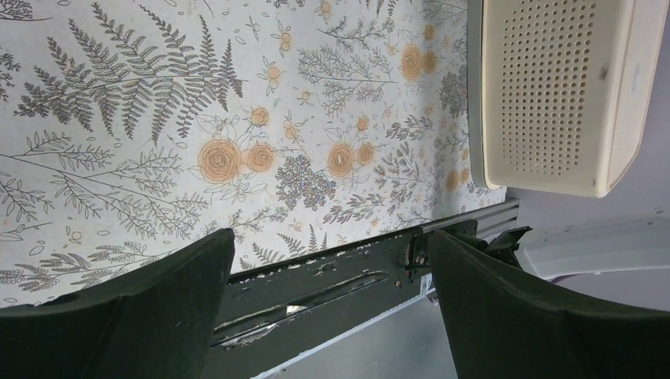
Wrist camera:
depth to point (39, 299) ... 24 centimetres
point (96, 279) distance to camera ... 26 centimetres
point (35, 219) z distance from camera ... 23 centimetres
point (280, 309) camera range ... 39 centimetres
